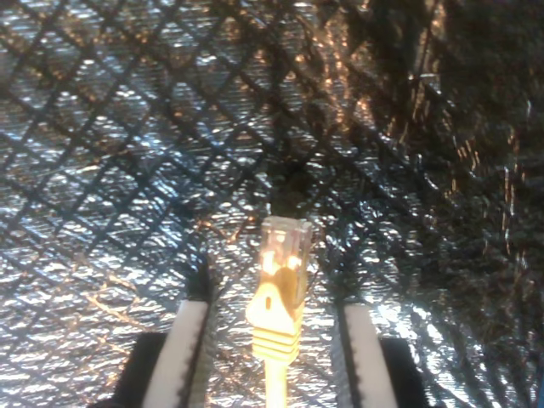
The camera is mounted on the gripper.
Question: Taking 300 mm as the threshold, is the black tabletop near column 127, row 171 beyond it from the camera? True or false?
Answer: False

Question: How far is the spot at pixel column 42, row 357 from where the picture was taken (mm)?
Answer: 137

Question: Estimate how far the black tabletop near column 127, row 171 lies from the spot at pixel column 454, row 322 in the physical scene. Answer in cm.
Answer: 10.3

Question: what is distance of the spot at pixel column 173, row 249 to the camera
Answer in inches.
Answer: 5.1

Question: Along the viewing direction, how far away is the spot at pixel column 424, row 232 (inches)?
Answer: 5.5

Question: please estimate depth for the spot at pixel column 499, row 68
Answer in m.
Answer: 0.127

